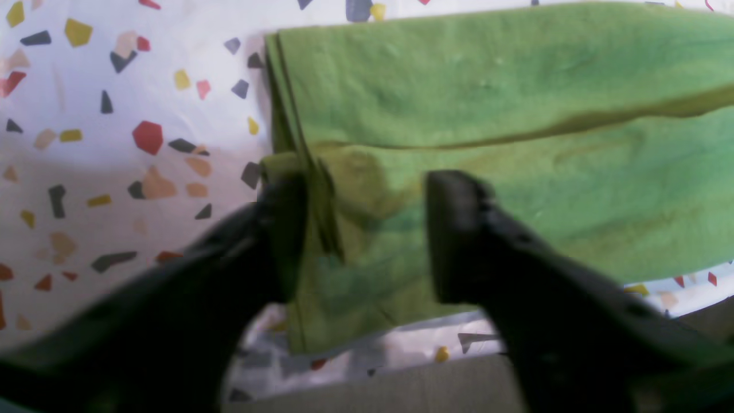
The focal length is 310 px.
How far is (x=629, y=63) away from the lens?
0.160 meters

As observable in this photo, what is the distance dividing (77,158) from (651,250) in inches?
11.27

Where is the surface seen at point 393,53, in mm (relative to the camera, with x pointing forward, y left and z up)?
(133, -9, 67)

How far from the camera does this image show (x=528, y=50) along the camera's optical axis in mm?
149

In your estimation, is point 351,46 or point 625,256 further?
point 625,256

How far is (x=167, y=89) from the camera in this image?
0.140 m

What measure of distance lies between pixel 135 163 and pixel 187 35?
0.063 metres

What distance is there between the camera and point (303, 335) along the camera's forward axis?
0.508 feet

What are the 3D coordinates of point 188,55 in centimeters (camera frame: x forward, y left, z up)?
(13.9, 8.3, 6.9)

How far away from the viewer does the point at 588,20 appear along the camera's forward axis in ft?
0.507

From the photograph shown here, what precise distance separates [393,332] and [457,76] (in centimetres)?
13.3

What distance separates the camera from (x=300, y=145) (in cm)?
14.0

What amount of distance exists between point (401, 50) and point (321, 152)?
5.6 cm

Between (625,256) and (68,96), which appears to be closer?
(68,96)

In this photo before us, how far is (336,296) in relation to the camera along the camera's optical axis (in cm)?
14.9

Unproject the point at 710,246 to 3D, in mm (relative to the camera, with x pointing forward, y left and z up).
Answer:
(173, -191, -21)

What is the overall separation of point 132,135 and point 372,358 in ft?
0.523

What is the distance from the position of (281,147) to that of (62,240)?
4.35 inches

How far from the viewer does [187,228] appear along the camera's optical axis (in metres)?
0.152

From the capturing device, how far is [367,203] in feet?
0.430
